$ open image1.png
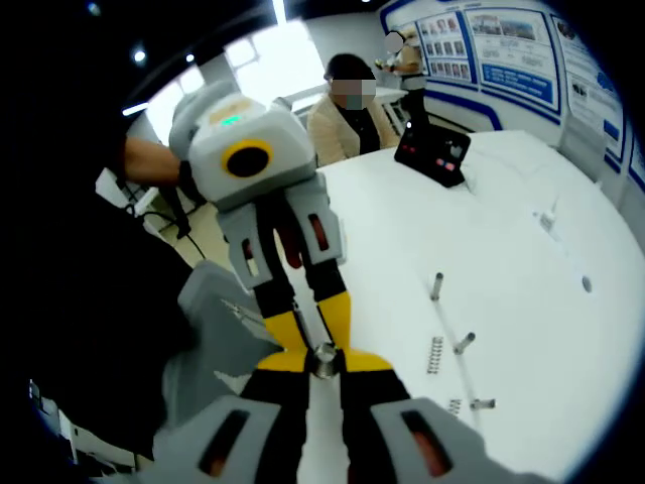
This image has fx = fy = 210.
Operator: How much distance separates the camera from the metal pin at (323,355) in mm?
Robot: 107
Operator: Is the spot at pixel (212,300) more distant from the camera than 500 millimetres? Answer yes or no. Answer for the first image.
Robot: no
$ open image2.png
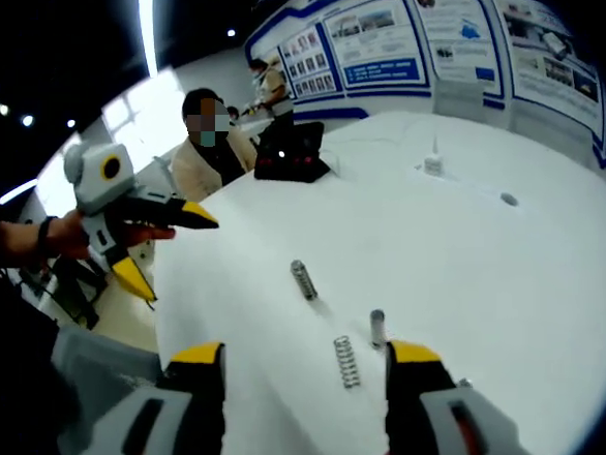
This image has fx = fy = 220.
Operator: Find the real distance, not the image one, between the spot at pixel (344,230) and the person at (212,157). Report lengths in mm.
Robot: 773
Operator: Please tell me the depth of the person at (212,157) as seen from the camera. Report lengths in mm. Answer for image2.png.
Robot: 861
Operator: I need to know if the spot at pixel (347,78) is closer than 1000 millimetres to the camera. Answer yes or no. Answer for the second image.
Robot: no
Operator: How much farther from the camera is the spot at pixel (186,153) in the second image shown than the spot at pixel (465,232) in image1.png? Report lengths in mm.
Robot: 463
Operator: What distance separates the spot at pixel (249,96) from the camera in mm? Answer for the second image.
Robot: 3765
